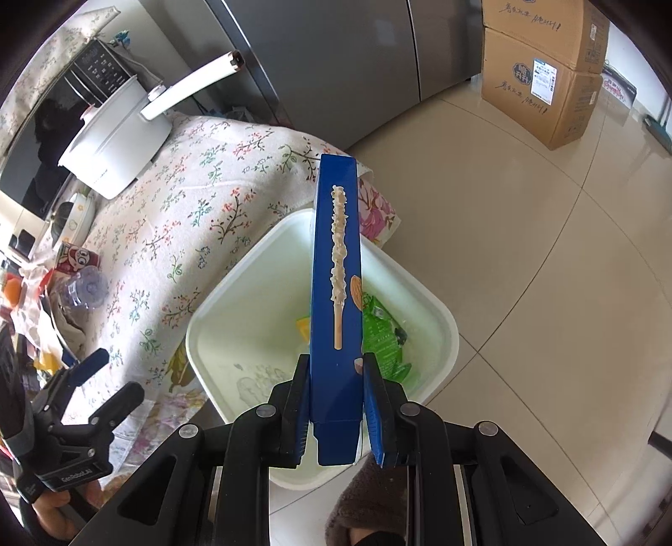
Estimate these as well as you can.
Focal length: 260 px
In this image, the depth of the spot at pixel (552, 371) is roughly 36 centimetres.
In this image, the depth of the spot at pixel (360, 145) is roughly 62 centimetres.
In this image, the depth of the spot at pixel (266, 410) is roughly 8 centimetres.
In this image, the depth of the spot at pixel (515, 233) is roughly 46 centimetres.
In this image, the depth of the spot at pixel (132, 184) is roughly 35 centimetres.
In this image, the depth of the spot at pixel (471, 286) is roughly 46 centimetres.
